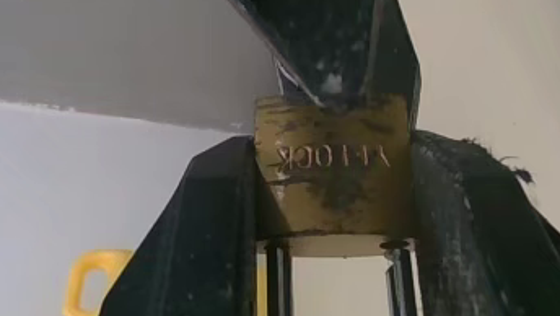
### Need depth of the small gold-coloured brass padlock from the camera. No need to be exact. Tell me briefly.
Along the camera's viewing axis, the small gold-coloured brass padlock is 89 millimetres out.

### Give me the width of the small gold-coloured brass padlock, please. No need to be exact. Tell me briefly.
For the small gold-coloured brass padlock, the width is 21 millimetres.

